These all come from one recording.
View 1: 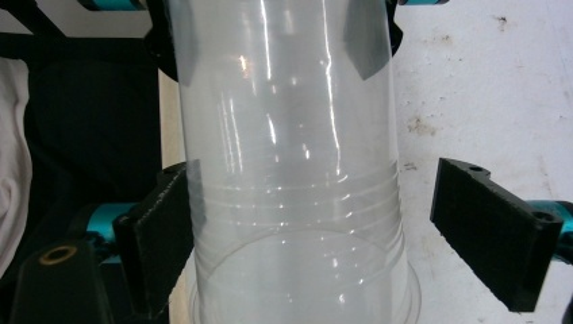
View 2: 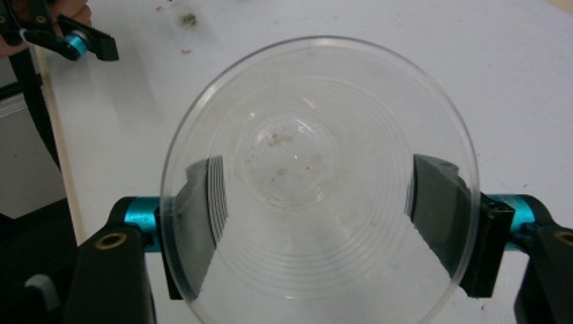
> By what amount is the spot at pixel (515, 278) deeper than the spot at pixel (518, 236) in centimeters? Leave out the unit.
12.0
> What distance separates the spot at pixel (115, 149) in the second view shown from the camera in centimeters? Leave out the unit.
27.3
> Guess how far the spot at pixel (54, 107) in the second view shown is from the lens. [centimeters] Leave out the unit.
30.7
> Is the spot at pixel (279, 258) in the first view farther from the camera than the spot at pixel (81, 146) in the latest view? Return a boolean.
false
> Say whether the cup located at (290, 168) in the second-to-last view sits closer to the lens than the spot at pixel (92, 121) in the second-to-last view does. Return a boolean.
true
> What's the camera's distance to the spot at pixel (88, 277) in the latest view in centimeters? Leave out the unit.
5.4
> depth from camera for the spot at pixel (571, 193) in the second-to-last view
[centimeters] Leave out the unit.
21.0
